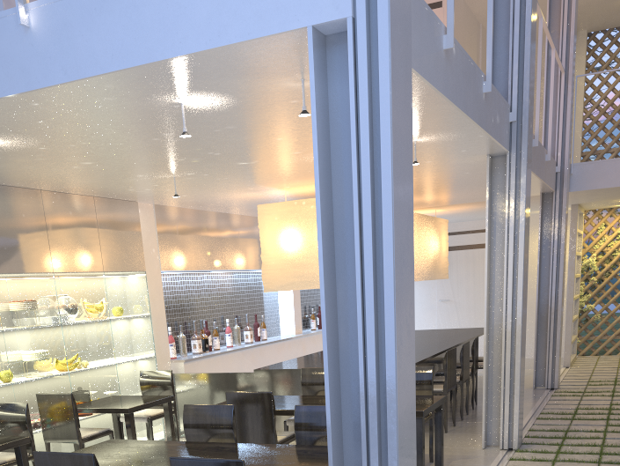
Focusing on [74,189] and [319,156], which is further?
[74,189]

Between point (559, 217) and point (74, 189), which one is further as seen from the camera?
point (559, 217)

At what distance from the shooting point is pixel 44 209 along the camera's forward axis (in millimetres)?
3330

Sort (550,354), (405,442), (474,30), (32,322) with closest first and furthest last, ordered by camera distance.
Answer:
(405,442) < (32,322) < (550,354) < (474,30)

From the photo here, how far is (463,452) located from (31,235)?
209 cm

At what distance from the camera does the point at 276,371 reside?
3.72 metres

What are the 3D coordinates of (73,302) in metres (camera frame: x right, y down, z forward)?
(-1.07, 0.29, 3.39)

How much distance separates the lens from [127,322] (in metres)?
3.74

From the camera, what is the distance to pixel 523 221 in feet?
10.6

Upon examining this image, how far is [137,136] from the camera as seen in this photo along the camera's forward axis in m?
2.43

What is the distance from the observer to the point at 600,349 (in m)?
6.72

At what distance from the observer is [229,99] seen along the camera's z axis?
2096 mm

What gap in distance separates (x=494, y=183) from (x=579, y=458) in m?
1.21

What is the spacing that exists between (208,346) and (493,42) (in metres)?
2.18

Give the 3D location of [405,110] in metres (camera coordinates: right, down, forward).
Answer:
(0.19, -0.22, 1.62)

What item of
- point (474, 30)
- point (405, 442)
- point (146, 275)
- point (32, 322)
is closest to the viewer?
point (405, 442)

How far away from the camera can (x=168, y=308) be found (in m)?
4.33

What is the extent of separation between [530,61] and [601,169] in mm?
2026

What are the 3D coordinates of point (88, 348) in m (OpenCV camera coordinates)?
(-1.04, 0.51, 3.43)

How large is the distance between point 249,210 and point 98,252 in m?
1.32

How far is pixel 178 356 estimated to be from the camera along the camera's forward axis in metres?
4.31

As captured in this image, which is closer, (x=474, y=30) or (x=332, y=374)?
(x=332, y=374)

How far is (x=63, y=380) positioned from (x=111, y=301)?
0.53 metres
